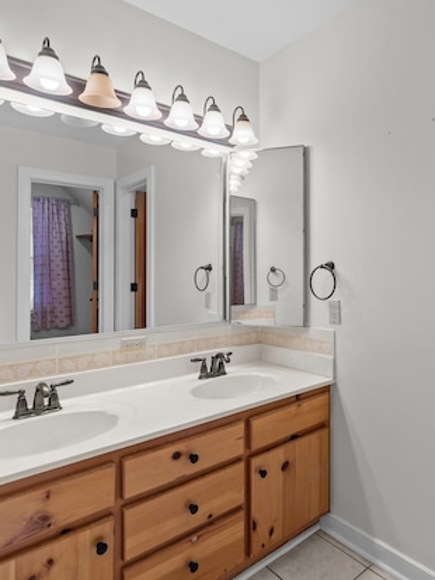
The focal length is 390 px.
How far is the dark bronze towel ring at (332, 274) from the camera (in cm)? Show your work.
Endpoints: (323, 262), (323, 301)
True size ≈ 19.4 cm
Apparent size = 301 - 262 = 39 px
Distance from the camera = focal length × true size / apparent size = 390 × 19.4 / 39 = 194.0 cm
